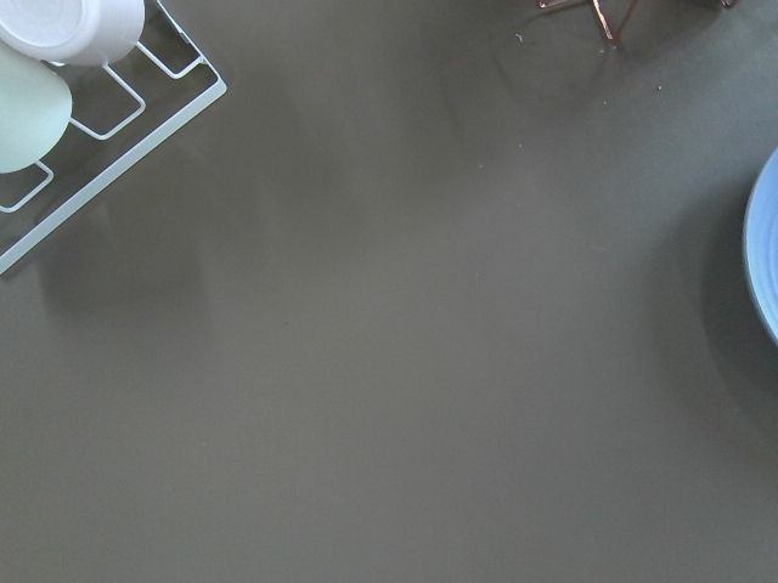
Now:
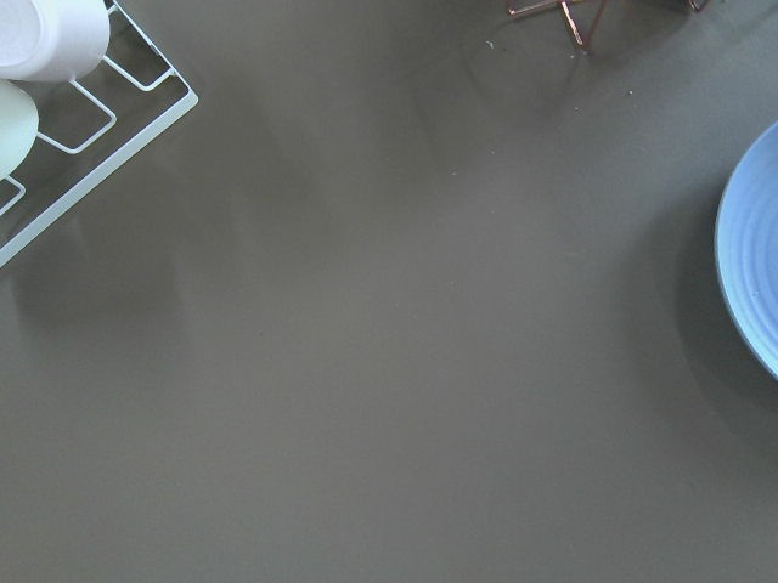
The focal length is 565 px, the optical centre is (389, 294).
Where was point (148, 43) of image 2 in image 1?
[179, 30]
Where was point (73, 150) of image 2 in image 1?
[102, 136]
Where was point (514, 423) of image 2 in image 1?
[539, 415]
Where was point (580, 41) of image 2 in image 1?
[610, 36]
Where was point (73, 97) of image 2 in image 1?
[104, 83]
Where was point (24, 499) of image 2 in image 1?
[48, 482]
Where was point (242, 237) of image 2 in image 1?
[269, 225]
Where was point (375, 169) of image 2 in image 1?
[402, 160]
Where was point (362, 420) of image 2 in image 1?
[387, 410]
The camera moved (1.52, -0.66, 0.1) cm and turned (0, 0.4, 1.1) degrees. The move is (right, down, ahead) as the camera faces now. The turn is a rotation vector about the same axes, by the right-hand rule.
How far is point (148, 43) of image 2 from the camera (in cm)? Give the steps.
Match in image 1: (179, 30)
Lens distortion: small
Corrected for the turn = (179, 30) rotated by (0, -0.4, -1.1) degrees = (169, 33)
Disparity in x = 169 - 148 = 21 px
Pixels from centre = 169 - 389 = -220 px
Depth = (focal length * move right - pixels from centre * move ahead) / disparity = (565 * 1.52 - (-220) * 0.1) / 21 = (858.8 - (-22)) / 21 = 880.8 / 21 = 41.9 cm
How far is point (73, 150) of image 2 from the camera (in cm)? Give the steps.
Match in image 1: (102, 136)
Lens distortion: small
Corrected for the turn = (102, 136) rotated by (0, -0.4, -1.1) degrees = (94, 141)
Disparity in x = 94 - 73 = 21 px
Pixels from centre = 94 - 389 = -295 px
Depth = (focal length * move right - pixels from centre * move ahead) / disparity = (565 * 1.52 - (-295) * 0.1) / 21 = (858.8 - (-29.5)) / 21 = 888.3 / 21 = 42.3 cm
